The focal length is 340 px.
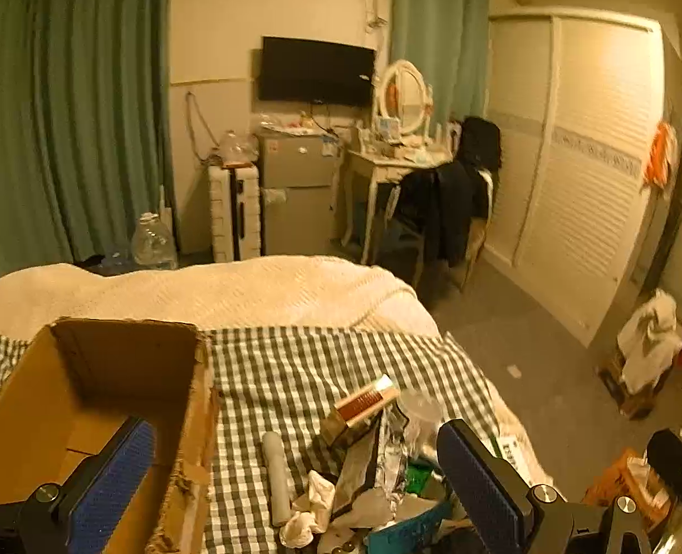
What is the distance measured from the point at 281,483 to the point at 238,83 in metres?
2.122

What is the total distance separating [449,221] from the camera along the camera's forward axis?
5.096ft

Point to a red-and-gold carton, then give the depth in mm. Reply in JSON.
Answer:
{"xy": [359, 407], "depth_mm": 342}

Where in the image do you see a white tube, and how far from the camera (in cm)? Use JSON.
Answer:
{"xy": [276, 476], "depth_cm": 33.7}

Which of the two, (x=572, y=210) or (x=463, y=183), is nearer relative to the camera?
(x=463, y=183)

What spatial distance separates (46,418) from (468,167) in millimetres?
1770

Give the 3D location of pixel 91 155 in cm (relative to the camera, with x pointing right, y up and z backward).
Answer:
(-152.5, 84.3, -166.2)

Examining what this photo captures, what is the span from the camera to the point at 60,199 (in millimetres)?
1663

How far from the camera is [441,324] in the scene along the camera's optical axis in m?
1.766

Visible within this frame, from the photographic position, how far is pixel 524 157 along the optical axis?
82.73 inches

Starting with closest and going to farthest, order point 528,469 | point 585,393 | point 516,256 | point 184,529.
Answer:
point 184,529
point 528,469
point 585,393
point 516,256

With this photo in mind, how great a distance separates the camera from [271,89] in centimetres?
184.2

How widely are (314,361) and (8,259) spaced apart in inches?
72.53

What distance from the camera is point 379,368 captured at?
493mm

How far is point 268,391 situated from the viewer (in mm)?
442

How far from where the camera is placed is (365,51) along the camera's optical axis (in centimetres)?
189.6

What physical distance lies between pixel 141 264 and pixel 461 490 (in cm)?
183.3

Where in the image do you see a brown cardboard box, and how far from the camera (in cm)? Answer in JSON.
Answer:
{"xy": [86, 432], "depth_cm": 32.9}

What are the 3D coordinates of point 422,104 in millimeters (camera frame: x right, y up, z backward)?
(596, 1218, -2156)

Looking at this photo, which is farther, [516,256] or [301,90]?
[516,256]
